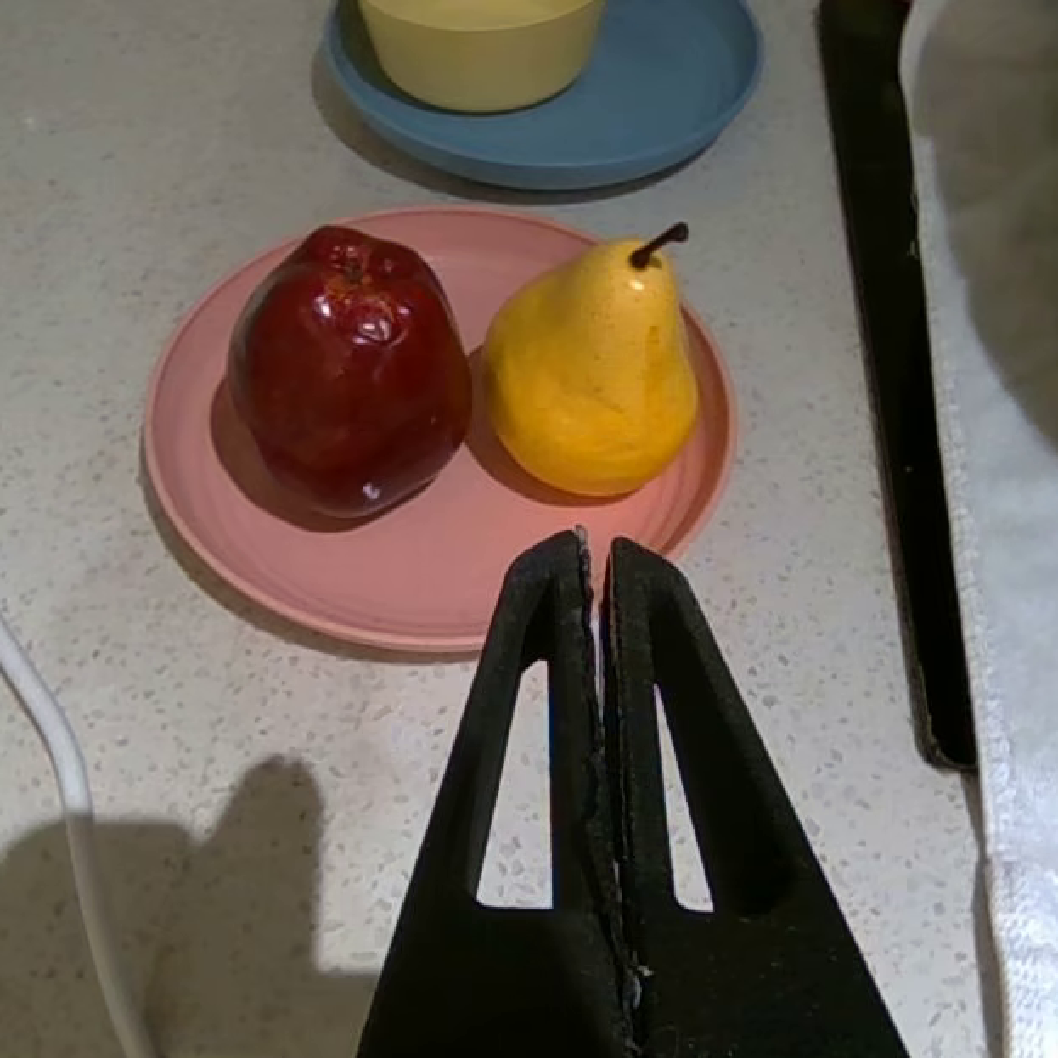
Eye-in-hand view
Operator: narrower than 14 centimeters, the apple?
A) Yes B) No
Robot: A
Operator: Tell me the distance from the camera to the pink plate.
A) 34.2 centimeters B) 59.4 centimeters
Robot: A
